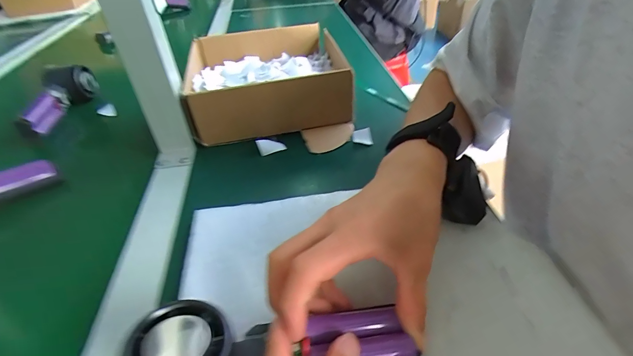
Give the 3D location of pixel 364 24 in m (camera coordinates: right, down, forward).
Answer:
(0.184, -0.590, 1.328)

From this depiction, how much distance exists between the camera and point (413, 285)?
0.214 meters

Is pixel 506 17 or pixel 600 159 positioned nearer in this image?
pixel 600 159

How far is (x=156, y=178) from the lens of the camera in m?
0.389

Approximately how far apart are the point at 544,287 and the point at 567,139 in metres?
0.106

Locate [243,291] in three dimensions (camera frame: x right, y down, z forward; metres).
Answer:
(-0.055, 0.085, 0.259)

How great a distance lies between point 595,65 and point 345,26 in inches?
40.91

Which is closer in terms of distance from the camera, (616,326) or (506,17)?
(616,326)

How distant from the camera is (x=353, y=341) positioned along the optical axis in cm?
19.6

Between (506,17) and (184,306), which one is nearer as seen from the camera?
(184,306)

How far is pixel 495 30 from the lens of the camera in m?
0.287

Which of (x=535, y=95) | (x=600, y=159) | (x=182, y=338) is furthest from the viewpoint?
(x=535, y=95)

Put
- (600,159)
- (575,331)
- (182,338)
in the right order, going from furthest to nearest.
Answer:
(575,331) > (600,159) > (182,338)

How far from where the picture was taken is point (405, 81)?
1.510 m

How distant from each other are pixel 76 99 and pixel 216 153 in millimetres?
303

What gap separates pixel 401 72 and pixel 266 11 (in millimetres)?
673

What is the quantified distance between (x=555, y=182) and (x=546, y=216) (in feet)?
0.112

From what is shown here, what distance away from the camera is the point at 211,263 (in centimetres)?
28.0

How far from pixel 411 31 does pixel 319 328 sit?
1366 millimetres

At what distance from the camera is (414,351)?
209 millimetres

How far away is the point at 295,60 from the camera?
528 mm

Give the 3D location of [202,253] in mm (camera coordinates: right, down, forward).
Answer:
(-95, 63, 287)

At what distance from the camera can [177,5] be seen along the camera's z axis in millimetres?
1029
